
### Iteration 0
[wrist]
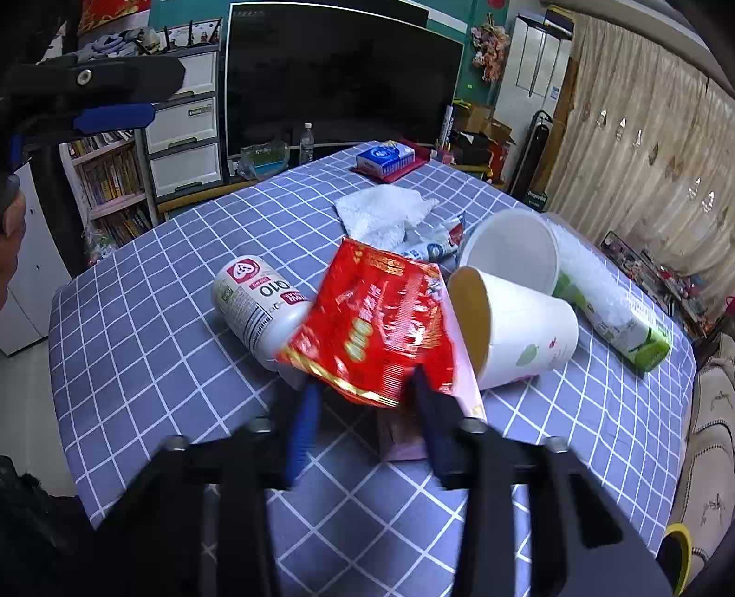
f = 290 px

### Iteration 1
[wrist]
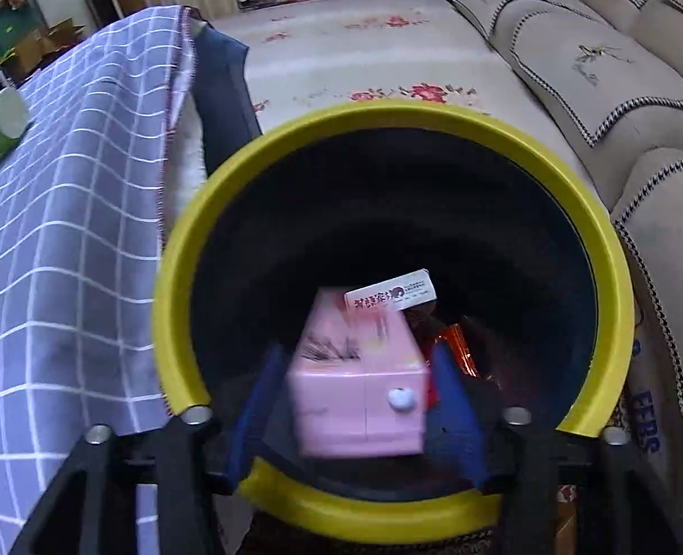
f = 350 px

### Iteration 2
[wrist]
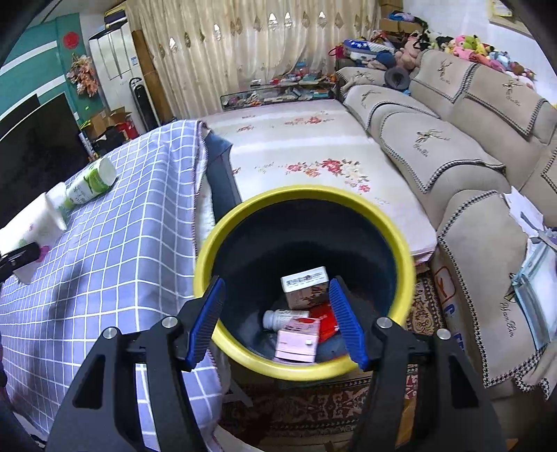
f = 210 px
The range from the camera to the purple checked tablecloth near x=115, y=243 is 19 centimetres.
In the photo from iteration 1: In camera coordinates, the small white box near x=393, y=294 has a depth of 27 centimetres.
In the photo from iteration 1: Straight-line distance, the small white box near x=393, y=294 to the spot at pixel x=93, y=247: 21 centimetres.
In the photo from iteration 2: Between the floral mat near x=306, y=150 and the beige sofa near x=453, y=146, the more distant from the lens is the floral mat.
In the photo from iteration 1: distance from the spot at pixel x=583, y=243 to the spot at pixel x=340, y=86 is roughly 108 centimetres
